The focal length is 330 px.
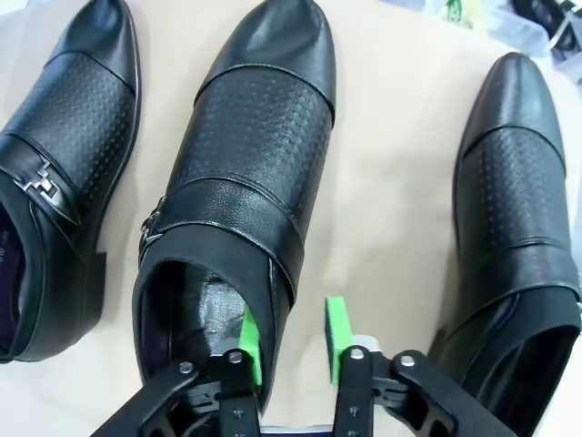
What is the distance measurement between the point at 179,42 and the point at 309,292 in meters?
0.198

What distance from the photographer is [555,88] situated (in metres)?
0.184

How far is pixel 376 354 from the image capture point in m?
0.099

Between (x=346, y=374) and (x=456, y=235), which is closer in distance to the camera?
(x=346, y=374)

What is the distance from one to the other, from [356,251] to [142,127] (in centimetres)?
16.9

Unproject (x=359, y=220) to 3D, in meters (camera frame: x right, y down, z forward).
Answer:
(0.043, -0.003, 0.202)

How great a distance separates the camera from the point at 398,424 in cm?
21.0

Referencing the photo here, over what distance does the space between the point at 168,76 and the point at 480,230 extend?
0.222 meters

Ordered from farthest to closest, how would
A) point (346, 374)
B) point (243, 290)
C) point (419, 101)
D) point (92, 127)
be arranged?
point (419, 101)
point (92, 127)
point (243, 290)
point (346, 374)

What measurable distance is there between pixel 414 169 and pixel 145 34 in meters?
0.220

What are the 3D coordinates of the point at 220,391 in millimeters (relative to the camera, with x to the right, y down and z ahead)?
(-21, 50, 90)

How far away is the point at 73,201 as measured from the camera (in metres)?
0.166

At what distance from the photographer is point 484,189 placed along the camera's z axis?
0.514ft

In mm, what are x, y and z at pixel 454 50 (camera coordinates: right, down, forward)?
(115, -123, 189)

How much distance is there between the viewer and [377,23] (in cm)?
19.3

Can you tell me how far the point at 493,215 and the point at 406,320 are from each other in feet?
0.305

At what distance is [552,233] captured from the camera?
0.407ft

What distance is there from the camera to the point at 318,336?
209mm

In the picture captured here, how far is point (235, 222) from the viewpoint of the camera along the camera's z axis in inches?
4.90

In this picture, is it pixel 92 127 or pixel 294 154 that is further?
pixel 92 127

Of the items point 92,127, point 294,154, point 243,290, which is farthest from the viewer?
point 92,127

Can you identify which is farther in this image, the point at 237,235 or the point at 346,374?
the point at 237,235

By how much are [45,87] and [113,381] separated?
232 mm
